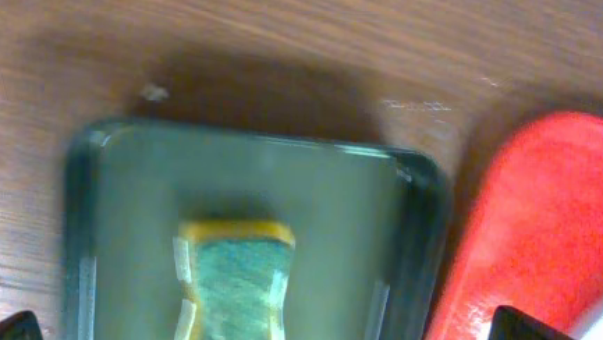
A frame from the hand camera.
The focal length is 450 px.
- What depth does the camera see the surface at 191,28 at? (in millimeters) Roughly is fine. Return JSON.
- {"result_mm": 232}
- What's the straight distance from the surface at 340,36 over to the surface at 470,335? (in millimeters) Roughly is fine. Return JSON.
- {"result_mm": 211}
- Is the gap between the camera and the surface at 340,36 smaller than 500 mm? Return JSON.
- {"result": true}
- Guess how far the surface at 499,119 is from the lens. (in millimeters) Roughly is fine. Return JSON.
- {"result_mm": 278}
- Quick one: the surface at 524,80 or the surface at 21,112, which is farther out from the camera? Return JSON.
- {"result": "surface at 524,80"}
